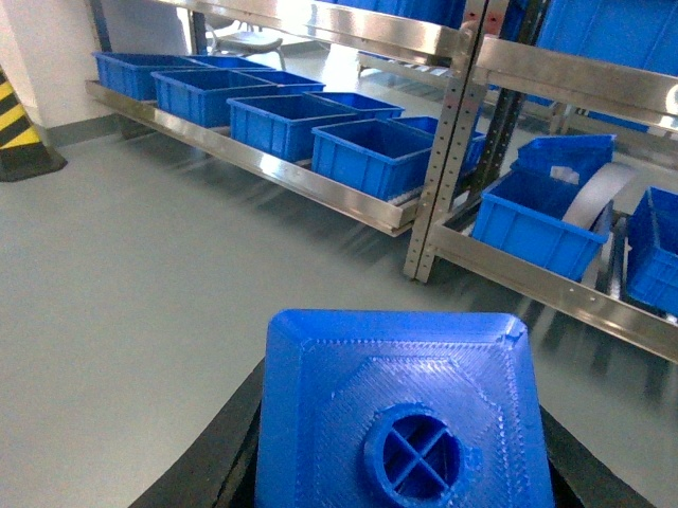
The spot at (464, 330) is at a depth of 0.2 feet.
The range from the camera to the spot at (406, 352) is 0.2 feet.
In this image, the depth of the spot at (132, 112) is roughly 6.8 feet.
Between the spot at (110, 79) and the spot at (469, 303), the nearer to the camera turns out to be the spot at (469, 303).
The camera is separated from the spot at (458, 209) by 5.0 feet.
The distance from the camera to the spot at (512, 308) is 5.4 feet.
